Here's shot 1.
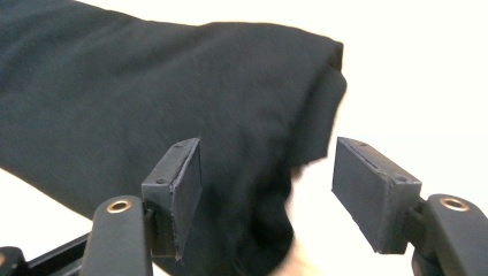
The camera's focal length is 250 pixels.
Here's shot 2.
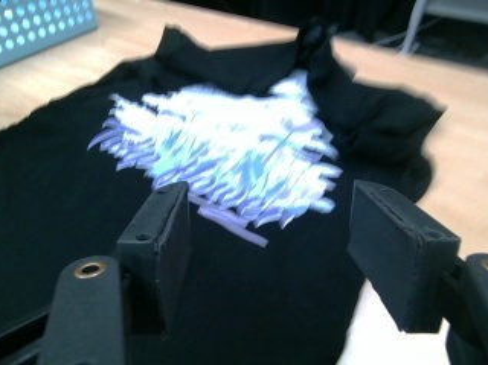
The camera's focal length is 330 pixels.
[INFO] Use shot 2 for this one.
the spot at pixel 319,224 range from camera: 22.9 centimetres
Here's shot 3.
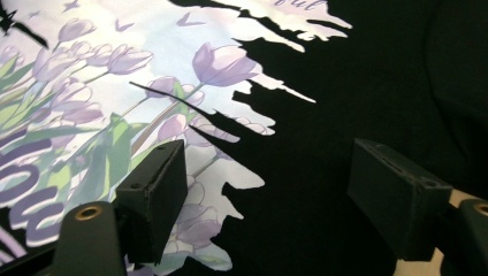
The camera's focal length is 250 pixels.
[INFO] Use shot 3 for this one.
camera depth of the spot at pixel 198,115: 14.1 centimetres
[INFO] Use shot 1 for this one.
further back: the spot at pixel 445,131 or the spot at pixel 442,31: the spot at pixel 442,31
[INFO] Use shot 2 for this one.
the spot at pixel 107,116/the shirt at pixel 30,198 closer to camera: the shirt at pixel 30,198
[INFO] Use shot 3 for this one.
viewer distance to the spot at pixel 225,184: 11.5 centimetres
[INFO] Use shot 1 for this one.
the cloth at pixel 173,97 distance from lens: 18.2 centimetres
